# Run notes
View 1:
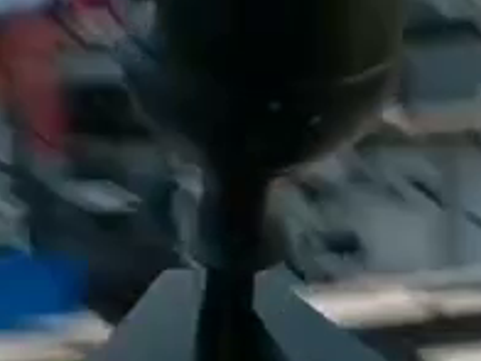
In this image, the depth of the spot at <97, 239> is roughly four hundred ninety-five millimetres.
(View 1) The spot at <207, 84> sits eighty-two millimetres from the camera.
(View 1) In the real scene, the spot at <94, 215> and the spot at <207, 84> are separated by four hundred fifteen millimetres, point to point.
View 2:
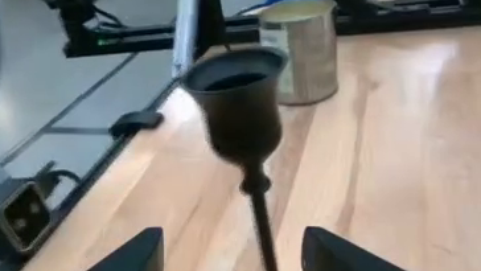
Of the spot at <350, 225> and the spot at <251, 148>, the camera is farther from the spot at <350, 225>.
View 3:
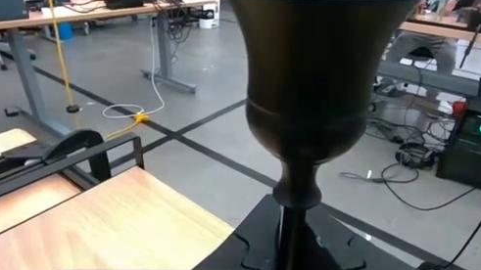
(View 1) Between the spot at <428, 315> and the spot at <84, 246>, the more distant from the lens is the spot at <428, 315>.
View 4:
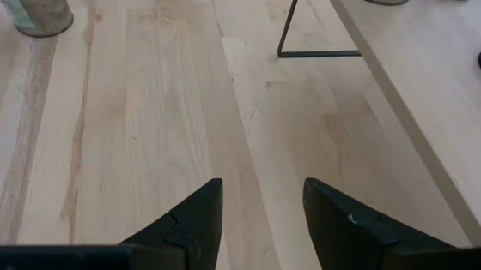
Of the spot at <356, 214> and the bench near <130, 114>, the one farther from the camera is the bench near <130, 114>.
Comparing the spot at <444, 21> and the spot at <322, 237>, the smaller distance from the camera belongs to the spot at <322, 237>.
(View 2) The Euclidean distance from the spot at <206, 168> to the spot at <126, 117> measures one hundred fifty-two millimetres.
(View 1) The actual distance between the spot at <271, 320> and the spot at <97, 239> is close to four hundred sixteen millimetres.
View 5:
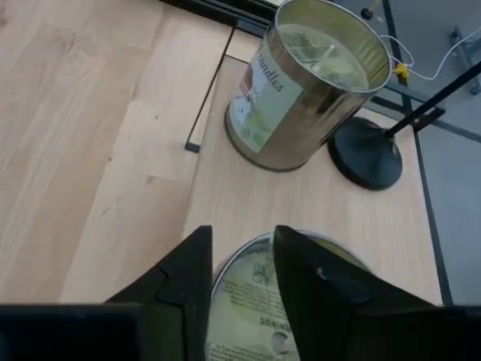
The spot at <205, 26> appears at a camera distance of five hundred twenty-five millimetres.
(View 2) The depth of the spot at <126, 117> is four hundred ninety-three millimetres.
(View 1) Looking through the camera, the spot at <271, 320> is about ninety millimetres away.
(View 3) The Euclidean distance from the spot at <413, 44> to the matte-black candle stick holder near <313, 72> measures two thousand seven hundred fifty-three millimetres.
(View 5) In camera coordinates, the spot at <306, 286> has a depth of seventy-nine millimetres.
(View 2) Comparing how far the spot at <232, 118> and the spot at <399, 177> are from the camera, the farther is the spot at <399, 177>.
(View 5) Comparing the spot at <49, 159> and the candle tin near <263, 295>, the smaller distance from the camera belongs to the candle tin near <263, 295>.
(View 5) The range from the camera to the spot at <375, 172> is two hundred seventy-three millimetres.
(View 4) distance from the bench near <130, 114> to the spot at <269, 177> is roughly one hundred eighty-three millimetres
